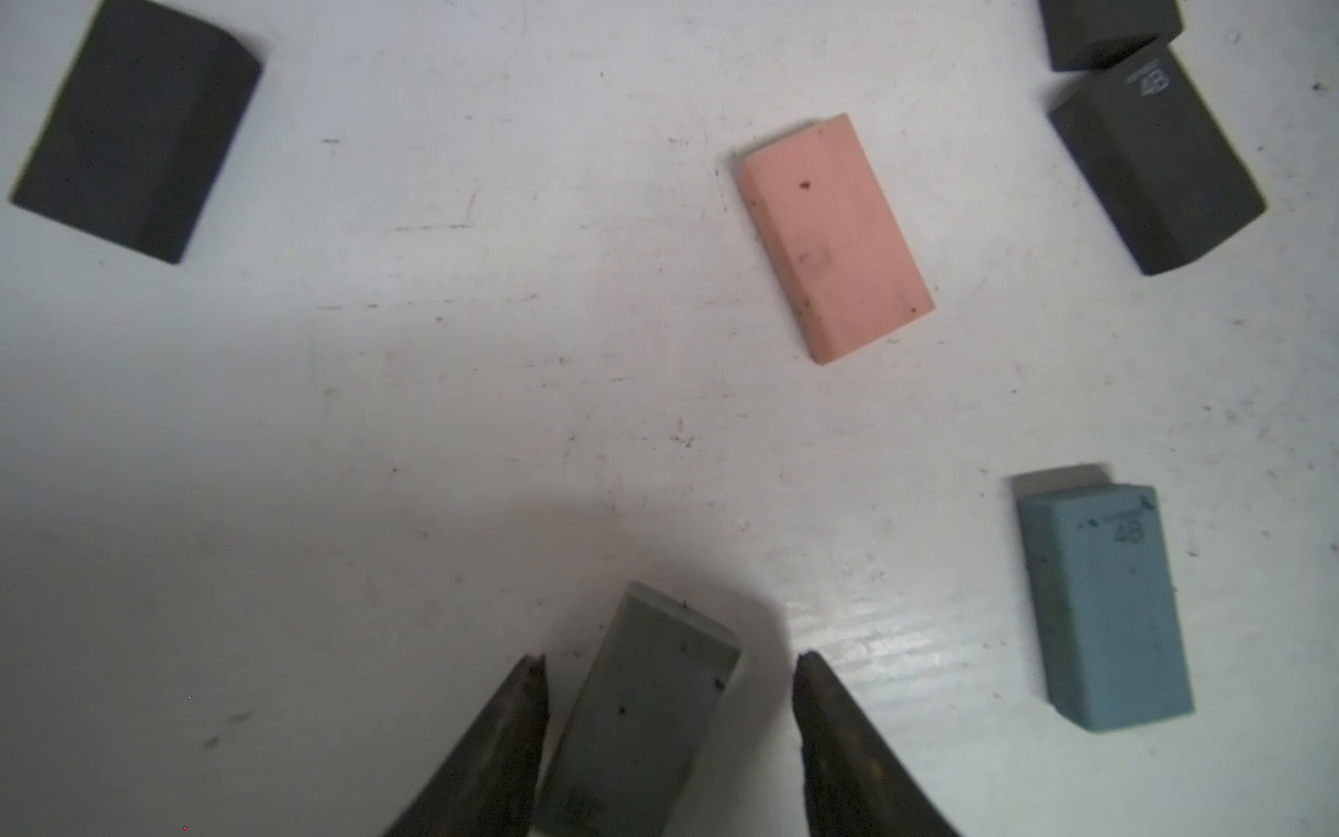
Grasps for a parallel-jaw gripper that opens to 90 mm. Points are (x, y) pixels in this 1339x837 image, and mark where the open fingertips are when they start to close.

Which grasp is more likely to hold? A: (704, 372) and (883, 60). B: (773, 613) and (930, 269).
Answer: A

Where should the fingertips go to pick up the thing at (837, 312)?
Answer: [[730, 293], [922, 203]]

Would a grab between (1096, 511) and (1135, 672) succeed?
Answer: No

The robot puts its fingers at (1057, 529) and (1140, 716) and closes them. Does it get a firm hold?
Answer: No

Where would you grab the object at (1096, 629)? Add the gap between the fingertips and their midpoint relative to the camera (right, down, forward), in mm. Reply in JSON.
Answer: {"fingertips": [[993, 617], [1193, 576]], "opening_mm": 47, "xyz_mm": [94, 38, 103]}

